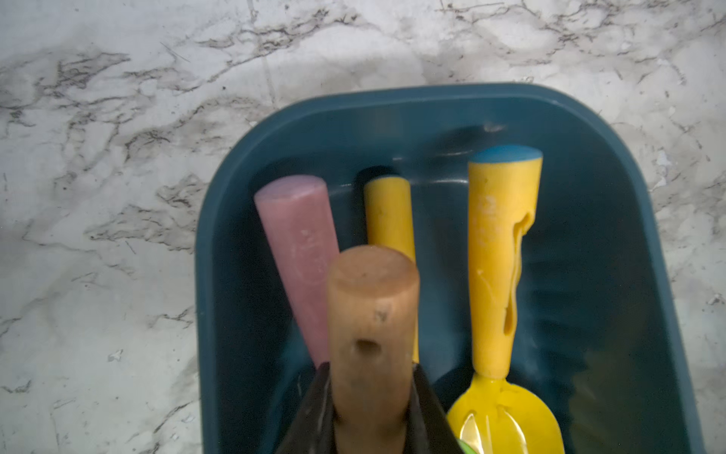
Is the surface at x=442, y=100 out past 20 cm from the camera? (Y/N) N
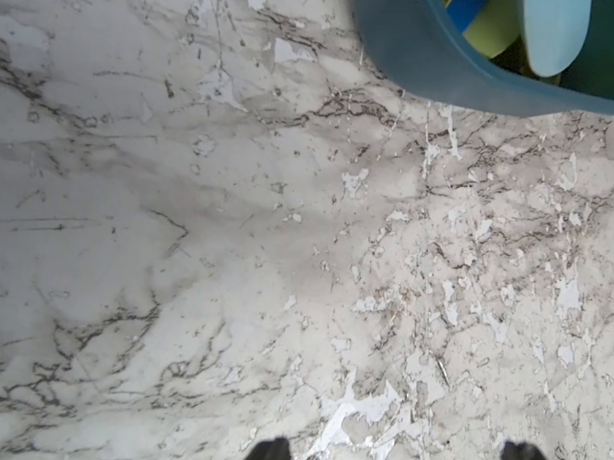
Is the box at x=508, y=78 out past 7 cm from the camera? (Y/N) Y
